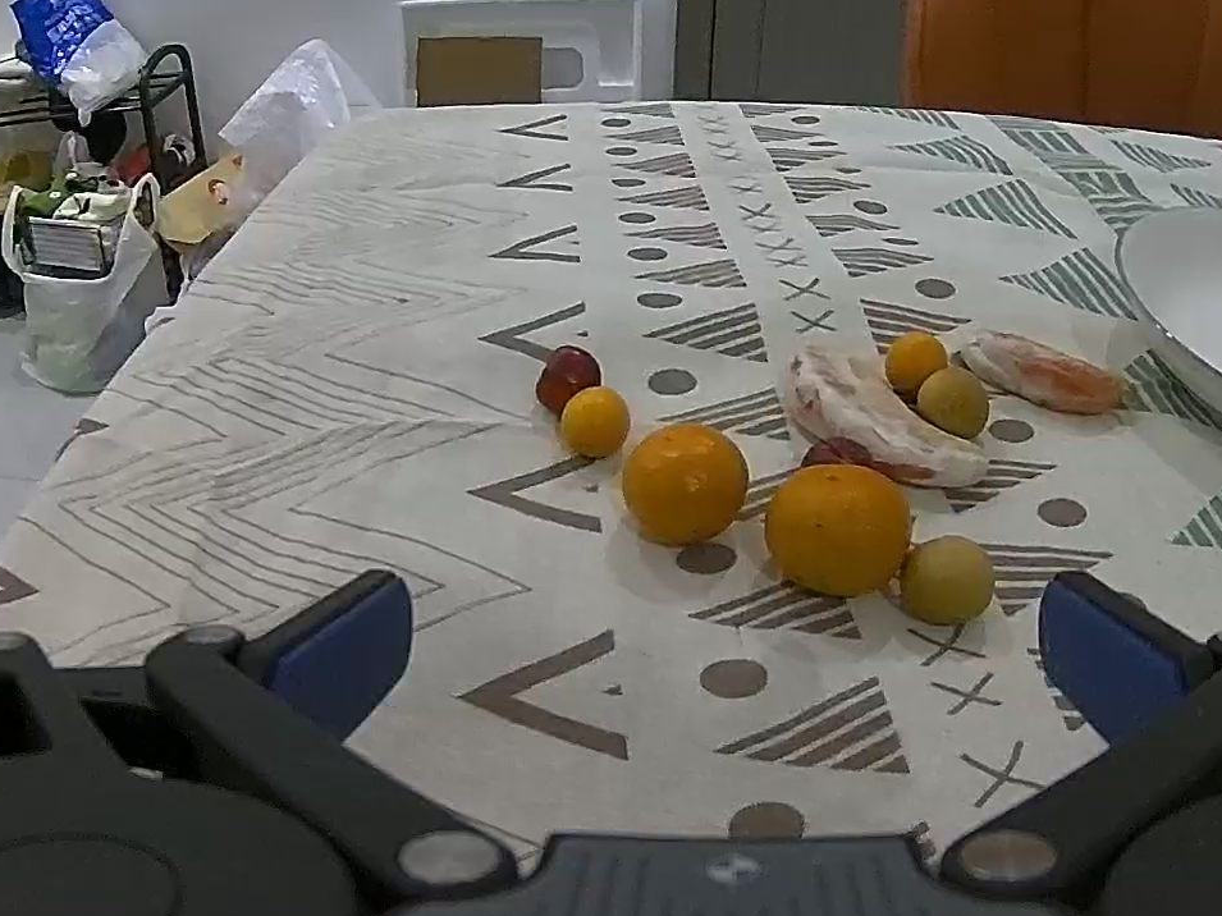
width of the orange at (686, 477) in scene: 38 millimeters
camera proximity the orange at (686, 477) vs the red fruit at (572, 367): the orange
